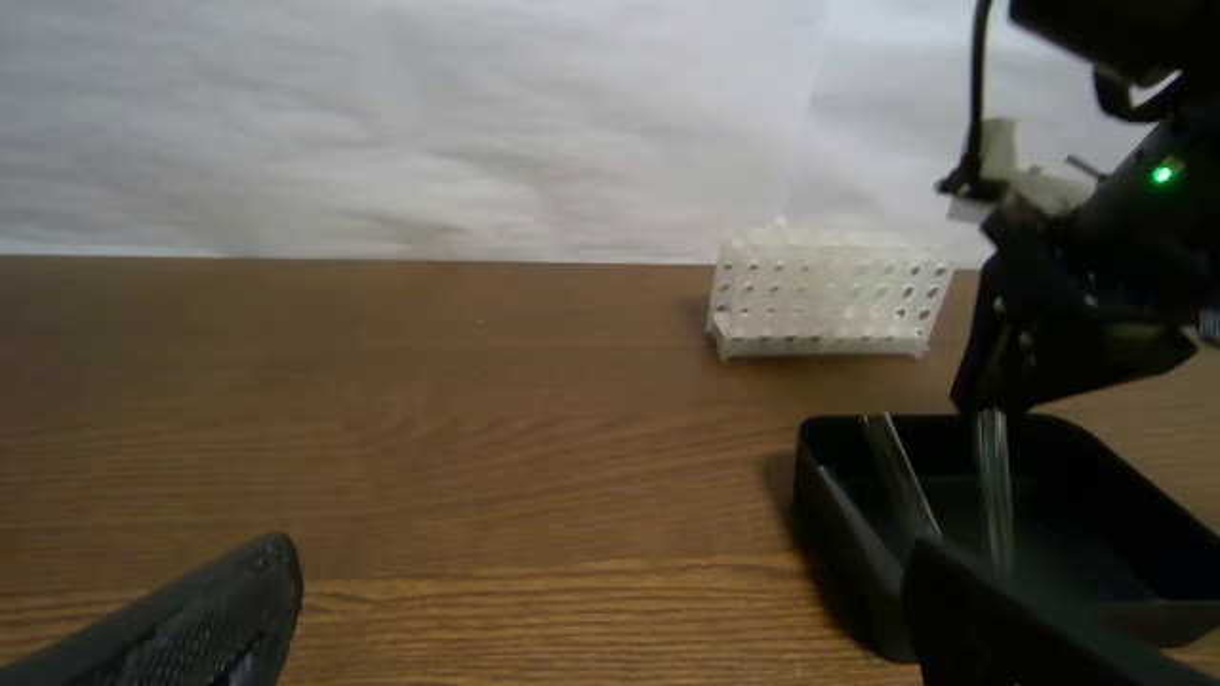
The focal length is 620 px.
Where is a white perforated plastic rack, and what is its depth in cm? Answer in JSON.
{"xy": [820, 292], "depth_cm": 47.8}
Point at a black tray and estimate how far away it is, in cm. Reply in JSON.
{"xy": [1116, 551], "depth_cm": 33.6}
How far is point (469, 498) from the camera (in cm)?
34.3
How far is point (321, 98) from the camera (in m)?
0.538
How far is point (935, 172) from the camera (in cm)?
63.6
